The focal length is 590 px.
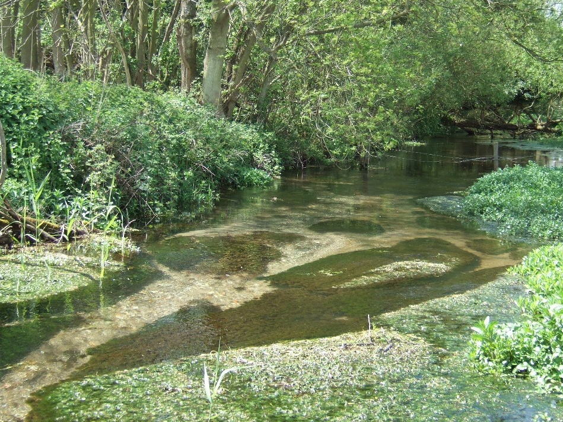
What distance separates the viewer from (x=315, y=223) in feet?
39.2

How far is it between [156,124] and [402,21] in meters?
10.6

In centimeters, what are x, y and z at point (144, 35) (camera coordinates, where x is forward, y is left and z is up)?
(1821, 422, 542)

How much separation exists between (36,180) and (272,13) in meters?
9.36

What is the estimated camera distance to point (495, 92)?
33.0 meters

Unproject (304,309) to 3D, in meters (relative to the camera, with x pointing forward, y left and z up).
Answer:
(6.72, -0.26, -1.12)

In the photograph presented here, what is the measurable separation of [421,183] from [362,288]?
12.0 meters

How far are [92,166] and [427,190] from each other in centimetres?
1054

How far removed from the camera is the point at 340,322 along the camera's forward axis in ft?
20.8

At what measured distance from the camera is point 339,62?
1611 cm

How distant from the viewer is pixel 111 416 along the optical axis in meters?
4.16

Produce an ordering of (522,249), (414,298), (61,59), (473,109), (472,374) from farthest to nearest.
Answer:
(473,109), (61,59), (522,249), (414,298), (472,374)

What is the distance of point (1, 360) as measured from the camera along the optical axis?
5.08 metres

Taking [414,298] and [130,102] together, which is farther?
[130,102]

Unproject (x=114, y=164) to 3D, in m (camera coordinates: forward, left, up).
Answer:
(9.92, 2.80, 0.78)

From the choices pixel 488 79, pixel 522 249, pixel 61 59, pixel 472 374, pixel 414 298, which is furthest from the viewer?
pixel 488 79

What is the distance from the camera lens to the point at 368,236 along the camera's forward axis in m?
10.8

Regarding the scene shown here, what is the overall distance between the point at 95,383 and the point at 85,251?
13.7 ft

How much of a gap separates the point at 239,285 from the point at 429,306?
2361 millimetres

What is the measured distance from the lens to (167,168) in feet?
38.7

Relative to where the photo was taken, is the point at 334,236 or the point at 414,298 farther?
the point at 334,236

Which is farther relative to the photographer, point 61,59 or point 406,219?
point 61,59

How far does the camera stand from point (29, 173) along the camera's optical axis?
9210mm
